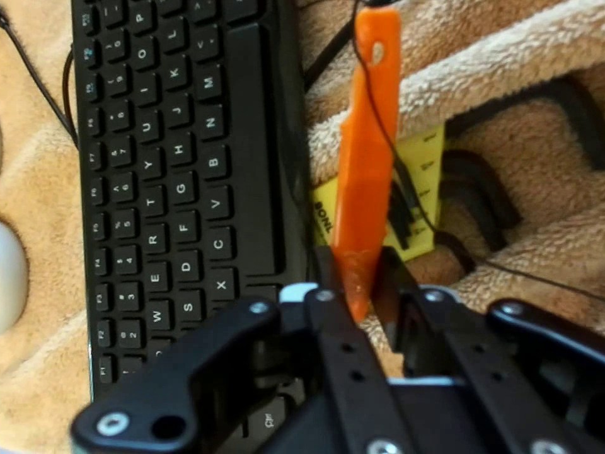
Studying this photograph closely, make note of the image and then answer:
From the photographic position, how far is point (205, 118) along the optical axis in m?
0.212

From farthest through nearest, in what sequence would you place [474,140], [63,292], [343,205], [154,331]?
1. [63,292]
2. [154,331]
3. [474,140]
4. [343,205]

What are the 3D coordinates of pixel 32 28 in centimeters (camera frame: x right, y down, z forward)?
(-19.3, -14.2, 31.7)

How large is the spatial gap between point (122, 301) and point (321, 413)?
17.1 cm

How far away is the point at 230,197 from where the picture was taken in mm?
206

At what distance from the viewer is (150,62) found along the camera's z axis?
22.6cm

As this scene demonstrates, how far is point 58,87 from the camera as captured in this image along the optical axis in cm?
30.5

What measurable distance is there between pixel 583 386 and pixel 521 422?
0.136 feet

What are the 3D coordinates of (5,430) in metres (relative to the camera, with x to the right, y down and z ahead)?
(-0.231, 0.159, 0.342)

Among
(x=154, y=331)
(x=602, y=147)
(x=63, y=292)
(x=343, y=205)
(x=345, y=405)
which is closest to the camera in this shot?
(x=345, y=405)

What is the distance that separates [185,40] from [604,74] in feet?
0.568

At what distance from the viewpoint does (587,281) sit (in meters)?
0.175

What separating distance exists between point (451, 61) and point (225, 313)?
0.407 ft

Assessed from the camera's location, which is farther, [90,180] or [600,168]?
[90,180]

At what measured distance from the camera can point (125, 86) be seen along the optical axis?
9.15 inches

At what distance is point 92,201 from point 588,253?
0.224 metres

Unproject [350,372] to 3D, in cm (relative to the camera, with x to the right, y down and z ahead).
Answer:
(0.9, 2.8, 9.1)

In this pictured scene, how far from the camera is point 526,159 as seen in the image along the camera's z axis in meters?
0.187

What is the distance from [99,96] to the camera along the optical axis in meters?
0.241

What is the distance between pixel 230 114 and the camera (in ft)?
0.683

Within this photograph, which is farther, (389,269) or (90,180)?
(90,180)

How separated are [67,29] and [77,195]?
4.38 inches

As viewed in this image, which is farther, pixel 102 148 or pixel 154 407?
pixel 102 148
